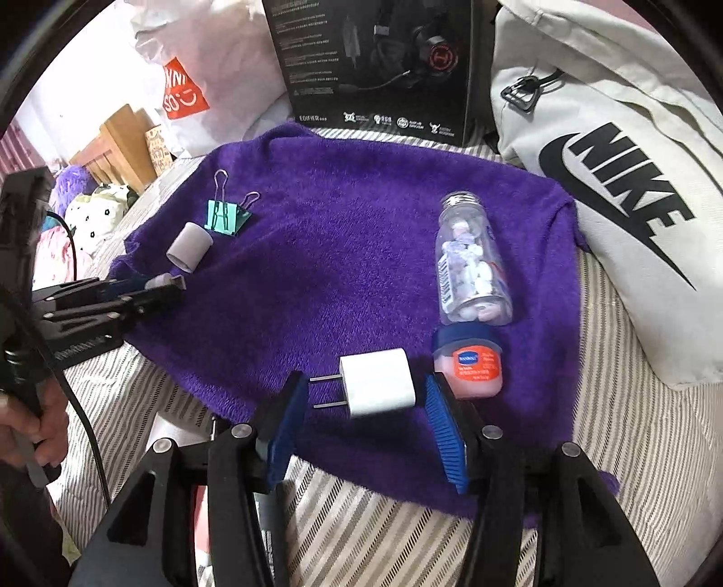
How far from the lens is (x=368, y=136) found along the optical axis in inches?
10.50

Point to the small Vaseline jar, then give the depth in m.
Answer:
(467, 365), 0.120 m

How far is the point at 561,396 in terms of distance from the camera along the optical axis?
9.7 centimetres

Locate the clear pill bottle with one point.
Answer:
[472,266]

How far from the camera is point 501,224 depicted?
0.574 ft

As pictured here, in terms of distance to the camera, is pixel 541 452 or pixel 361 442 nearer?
pixel 541 452

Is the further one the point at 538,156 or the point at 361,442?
the point at 538,156

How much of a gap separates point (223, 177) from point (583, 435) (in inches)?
14.34

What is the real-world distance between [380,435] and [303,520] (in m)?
0.065

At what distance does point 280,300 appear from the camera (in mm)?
171

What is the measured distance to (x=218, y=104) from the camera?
22.1 centimetres

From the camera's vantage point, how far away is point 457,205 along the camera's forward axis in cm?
15.5

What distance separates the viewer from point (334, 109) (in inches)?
10.16

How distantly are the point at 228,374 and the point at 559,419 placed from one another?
0.581 feet

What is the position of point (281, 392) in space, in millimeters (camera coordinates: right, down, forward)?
(-33, 32, 98)

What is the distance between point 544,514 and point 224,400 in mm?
130

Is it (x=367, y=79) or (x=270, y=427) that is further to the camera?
(x=367, y=79)

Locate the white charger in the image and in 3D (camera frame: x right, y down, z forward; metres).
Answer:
(377, 382), at (0.004, 0.032, 0.115)

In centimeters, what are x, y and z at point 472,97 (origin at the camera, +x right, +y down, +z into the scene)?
(9.9, -19.7, 19.3)

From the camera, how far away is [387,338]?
15.1 centimetres
